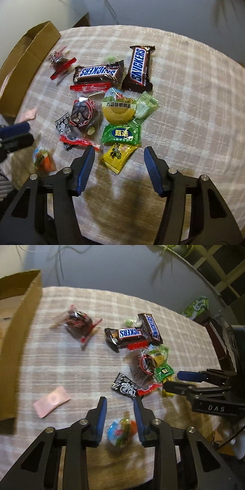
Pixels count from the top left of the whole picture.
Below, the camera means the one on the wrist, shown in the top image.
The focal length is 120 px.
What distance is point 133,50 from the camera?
0.148 meters

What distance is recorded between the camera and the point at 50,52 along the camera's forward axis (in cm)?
20.8

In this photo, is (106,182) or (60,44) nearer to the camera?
(106,182)

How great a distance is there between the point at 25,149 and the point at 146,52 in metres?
0.275

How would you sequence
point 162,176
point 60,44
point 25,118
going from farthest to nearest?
point 60,44 > point 25,118 > point 162,176

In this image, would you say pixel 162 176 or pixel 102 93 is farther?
pixel 102 93

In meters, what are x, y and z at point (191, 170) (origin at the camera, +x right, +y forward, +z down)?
(0.090, 0.124, 0.063)

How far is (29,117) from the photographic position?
0.173 meters

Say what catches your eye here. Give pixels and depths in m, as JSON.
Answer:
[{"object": "yellow packet", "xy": [119, 156], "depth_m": 0.136}, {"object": "green packet", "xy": [121, 135], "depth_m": 0.139}]

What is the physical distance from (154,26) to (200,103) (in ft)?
2.016

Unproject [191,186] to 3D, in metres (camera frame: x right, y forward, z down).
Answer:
(0.051, 0.064, 0.047)

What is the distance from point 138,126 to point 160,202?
0.351 ft

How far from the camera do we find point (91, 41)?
0.190 meters

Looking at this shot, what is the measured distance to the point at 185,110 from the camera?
14.0cm

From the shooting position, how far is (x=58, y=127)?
0.513ft

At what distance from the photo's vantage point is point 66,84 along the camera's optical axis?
176 mm

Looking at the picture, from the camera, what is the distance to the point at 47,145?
6.25 inches

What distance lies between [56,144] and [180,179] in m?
0.168
